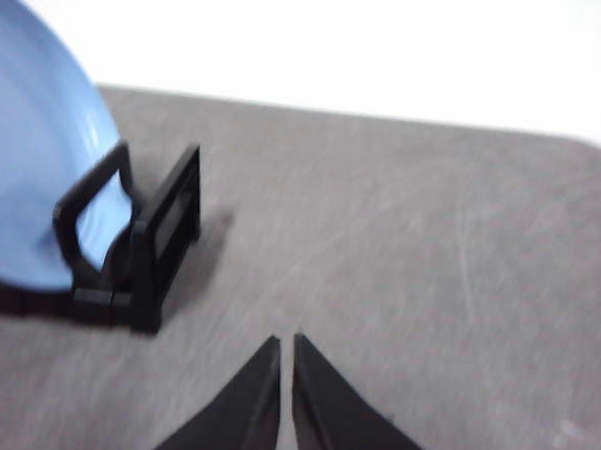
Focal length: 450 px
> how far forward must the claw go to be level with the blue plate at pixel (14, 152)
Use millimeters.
approx. 197 mm
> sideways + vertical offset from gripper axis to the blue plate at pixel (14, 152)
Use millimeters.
left: 178 mm, up: 18 mm
